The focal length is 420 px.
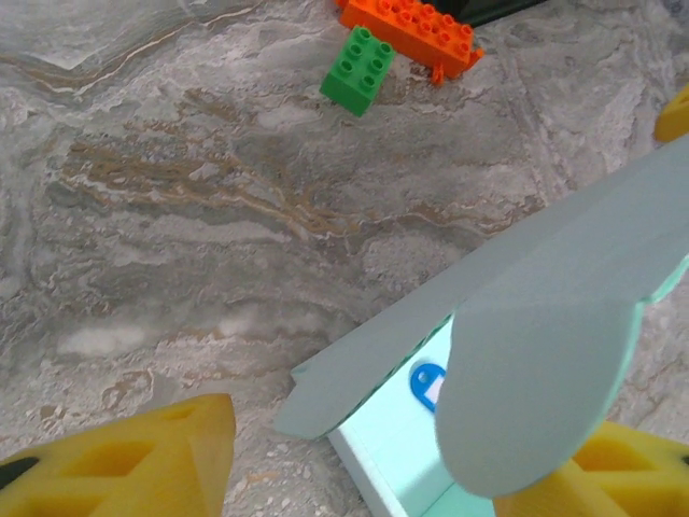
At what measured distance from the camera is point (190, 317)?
0.20m

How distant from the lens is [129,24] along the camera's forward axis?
0.23m

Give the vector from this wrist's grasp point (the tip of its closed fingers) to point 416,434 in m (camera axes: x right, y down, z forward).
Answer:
(0.035, 0.060, 0.135)

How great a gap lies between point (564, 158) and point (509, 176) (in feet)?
0.22

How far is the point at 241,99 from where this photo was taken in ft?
0.81

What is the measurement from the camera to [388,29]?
0.29 m

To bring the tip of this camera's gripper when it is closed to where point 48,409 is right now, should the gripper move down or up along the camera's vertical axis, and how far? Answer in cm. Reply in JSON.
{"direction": "down", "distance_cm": 2.7}

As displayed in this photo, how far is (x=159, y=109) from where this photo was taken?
0.23m

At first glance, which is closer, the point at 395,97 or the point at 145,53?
the point at 145,53

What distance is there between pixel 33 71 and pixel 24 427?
6.59 inches

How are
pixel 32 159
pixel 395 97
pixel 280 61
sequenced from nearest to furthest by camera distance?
pixel 32 159 → pixel 280 61 → pixel 395 97

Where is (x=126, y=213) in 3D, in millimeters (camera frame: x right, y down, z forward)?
(-109, -22, 206)

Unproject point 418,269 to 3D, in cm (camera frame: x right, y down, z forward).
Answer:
(4.2, 0.7, 26.1)

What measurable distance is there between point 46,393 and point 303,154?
0.568ft

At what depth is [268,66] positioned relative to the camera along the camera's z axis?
261mm

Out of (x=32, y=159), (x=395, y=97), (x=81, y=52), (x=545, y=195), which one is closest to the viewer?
(x=32, y=159)

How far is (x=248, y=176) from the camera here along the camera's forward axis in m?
0.24

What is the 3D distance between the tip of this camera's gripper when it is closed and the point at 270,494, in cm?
13.2

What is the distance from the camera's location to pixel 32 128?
0.20 m

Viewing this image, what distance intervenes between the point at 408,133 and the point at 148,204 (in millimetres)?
172

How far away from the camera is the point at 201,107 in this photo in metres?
0.24

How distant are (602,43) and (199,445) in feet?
1.68

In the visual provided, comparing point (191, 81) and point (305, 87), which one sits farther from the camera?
point (305, 87)

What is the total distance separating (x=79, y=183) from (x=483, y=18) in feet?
1.07

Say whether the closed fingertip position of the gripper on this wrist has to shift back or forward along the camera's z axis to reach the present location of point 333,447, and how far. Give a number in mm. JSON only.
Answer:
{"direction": "forward", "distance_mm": 118}

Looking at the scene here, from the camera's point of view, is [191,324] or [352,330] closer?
[191,324]

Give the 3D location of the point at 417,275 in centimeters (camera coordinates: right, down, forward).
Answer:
(4.1, 1.0, 26.0)
